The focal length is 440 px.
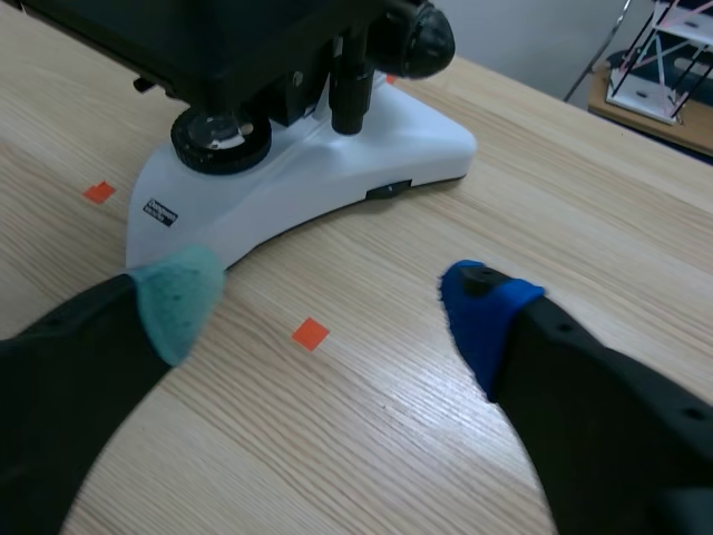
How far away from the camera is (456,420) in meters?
0.28

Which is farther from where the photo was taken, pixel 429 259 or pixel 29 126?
pixel 29 126

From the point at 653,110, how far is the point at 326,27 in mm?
1045

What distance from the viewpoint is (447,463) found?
0.27 metres

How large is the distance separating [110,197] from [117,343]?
12.07 inches

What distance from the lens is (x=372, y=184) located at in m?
0.35

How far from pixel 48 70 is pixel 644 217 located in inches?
23.61

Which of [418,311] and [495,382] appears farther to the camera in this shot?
[418,311]

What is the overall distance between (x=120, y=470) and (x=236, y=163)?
0.641 feet

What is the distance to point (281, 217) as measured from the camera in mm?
319

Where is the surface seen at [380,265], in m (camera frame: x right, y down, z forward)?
(0.013, 0.000, 0.346)

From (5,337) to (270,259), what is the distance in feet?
0.59

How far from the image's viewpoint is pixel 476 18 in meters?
1.21

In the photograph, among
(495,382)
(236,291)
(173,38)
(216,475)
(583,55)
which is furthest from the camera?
(583,55)

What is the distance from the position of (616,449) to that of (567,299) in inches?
11.72

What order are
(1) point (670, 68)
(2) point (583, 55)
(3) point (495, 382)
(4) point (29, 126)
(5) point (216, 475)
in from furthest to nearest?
(2) point (583, 55)
(1) point (670, 68)
(4) point (29, 126)
(5) point (216, 475)
(3) point (495, 382)

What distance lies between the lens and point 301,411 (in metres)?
0.28

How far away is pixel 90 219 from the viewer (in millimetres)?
340

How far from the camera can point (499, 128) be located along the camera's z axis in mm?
455

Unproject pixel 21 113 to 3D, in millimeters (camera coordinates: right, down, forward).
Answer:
(-314, -140, 395)

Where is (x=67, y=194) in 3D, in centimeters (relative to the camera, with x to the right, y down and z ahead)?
(-24.1, -5.8, 35.1)

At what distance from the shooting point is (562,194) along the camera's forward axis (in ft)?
1.35
